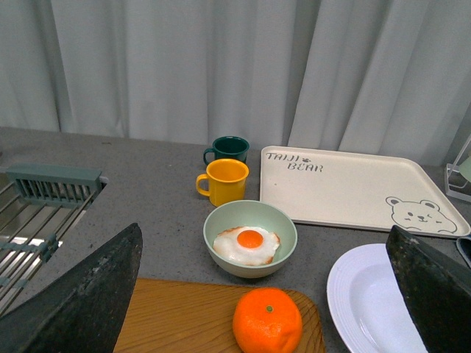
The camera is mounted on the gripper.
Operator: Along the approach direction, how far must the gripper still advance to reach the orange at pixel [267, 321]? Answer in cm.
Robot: 10.7 centimeters
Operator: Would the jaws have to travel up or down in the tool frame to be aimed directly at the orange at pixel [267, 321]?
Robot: down
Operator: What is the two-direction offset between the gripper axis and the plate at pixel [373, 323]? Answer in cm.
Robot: 16.4 centimeters right, then 27.2 centimeters down
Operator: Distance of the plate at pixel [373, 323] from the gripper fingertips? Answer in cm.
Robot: 35.0 centimeters
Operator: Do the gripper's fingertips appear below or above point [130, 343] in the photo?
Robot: above
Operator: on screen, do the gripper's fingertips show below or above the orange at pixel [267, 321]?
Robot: above
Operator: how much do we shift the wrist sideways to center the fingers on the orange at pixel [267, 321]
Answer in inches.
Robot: 0.9 inches right
